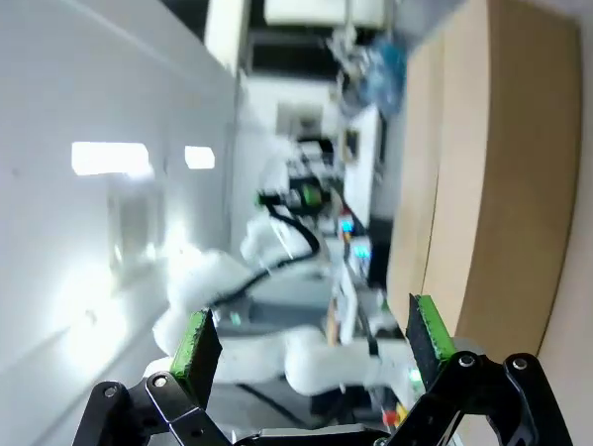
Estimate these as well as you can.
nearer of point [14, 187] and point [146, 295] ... point [14, 187]
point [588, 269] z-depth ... 22.0 cm
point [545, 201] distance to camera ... 25.3 cm
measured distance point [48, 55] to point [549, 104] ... 265.4 cm
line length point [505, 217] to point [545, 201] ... 4.4 cm
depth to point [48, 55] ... 181.5 cm
